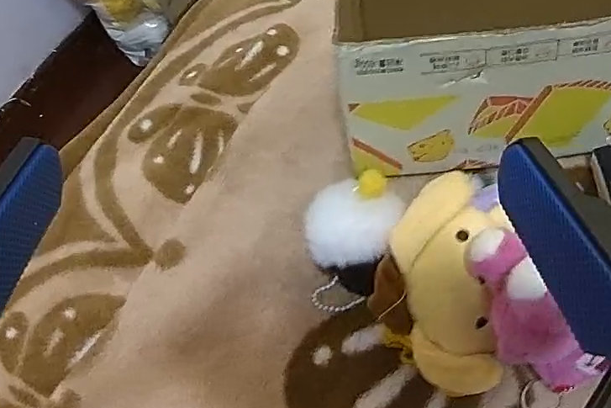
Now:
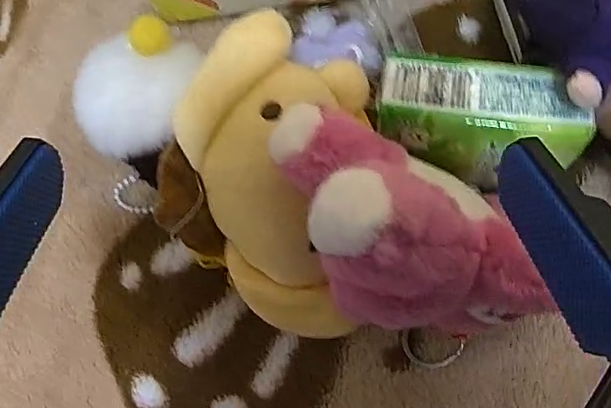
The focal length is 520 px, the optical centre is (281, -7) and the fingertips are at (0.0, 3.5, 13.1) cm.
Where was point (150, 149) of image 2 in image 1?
[366, 260]
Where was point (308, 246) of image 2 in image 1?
[478, 323]
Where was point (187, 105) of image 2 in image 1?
[403, 231]
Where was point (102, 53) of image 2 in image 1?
[330, 193]
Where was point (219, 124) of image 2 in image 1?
[426, 243]
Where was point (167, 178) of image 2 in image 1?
[382, 279]
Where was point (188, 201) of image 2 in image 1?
[396, 294]
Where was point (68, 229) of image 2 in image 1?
[273, 320]
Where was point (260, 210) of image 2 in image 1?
[446, 300]
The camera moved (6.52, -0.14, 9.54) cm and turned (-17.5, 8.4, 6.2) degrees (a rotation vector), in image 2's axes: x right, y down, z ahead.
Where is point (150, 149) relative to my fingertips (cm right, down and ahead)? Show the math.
Same point in image 1: (366, 260)
Lens distortion: too large to triangulate
Estimated depth: about 18.4 cm
Right of the camera: about -4.9 cm
Down from the camera: about 5.8 cm
From the fingertips = (right, down, depth) - fingertips = (-4.9, 5.8, 18.4) - (0.0, 3.5, 13.1) = (-4.9, 2.3, 5.3) cm
Between the fingers? no
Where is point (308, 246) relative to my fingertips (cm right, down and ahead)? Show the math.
Same point in image 1: (478, 323)
Lens distortion: too large to triangulate
Estimated depth: about 15.4 cm
Right of the camera: about 0.9 cm
Down from the camera: about 8.2 cm
From the fingertips = (right, down, depth) - fingertips = (0.9, 8.2, 15.4) - (0.0, 3.5, 13.1) = (0.9, 4.7, 2.3) cm
Between the fingers? no
